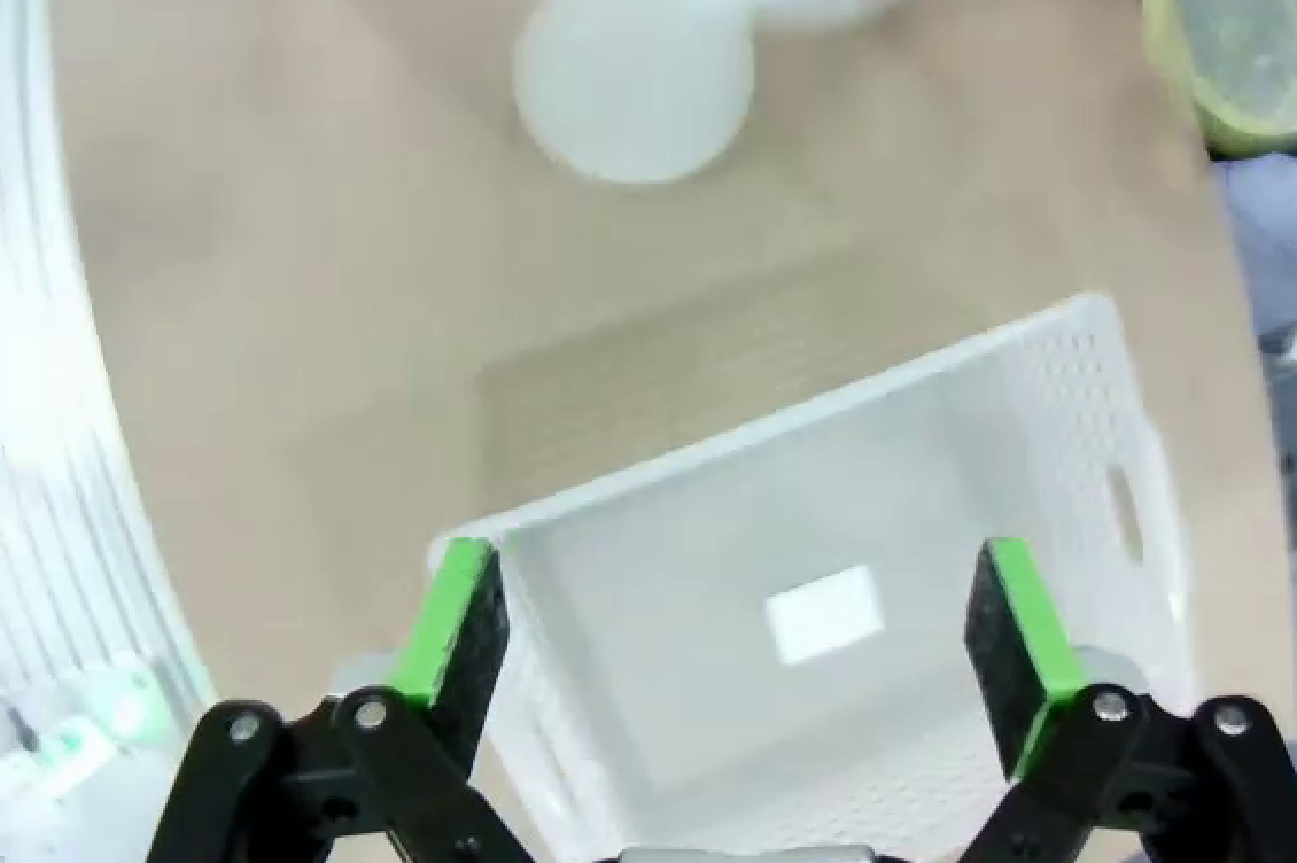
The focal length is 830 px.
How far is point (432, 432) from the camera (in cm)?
34.7
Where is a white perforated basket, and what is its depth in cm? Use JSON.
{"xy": [685, 708], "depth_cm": 36.4}
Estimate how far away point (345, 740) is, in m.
0.09
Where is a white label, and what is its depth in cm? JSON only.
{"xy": [822, 616], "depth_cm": 37.7}
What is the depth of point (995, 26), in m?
0.40
